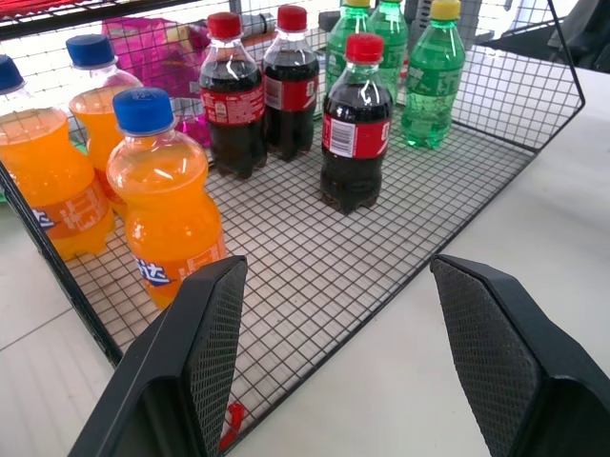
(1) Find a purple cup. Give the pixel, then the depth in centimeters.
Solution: I can't see the purple cup here.
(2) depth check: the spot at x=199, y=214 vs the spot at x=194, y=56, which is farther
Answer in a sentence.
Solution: Comparing the spot at x=194, y=56 and the spot at x=199, y=214, the more distant object is the spot at x=194, y=56.
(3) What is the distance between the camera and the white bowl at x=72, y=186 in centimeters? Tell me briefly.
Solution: No white bowl in view, so I can't say.
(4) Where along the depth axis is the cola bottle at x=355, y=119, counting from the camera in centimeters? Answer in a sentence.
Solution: In this image, the depth of the cola bottle at x=355, y=119 is roughly 30.8cm.
